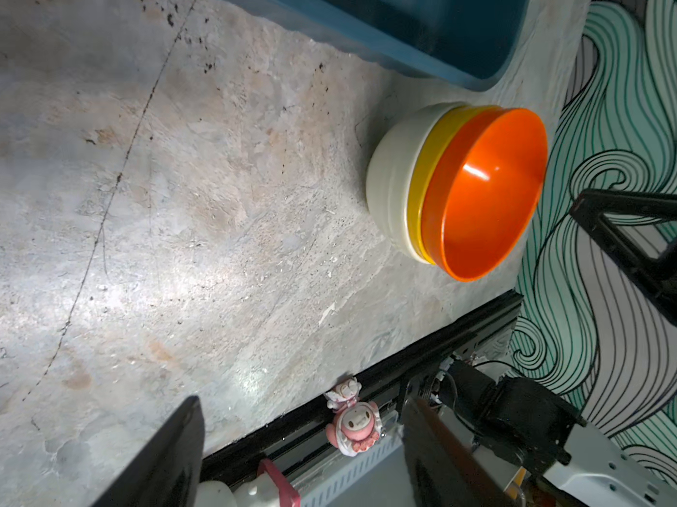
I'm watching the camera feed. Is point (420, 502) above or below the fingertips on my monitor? In the photo, point (420, 502) is below the fingertips.
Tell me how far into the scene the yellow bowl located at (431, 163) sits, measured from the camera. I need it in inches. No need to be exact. 8 in or so.
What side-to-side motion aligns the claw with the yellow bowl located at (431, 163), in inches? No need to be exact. Maybe 3 in to the right.
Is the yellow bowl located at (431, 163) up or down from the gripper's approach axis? To aim directly at the yellow bowl located at (431, 163), the end effector must shift, in its own frame, up.
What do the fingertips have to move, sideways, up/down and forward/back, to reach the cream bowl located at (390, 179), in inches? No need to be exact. Looks like 2 in to the right, 1 in up and 6 in forward.
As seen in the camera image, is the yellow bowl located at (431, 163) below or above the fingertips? The yellow bowl located at (431, 163) appears above the fingertips in the camera image.
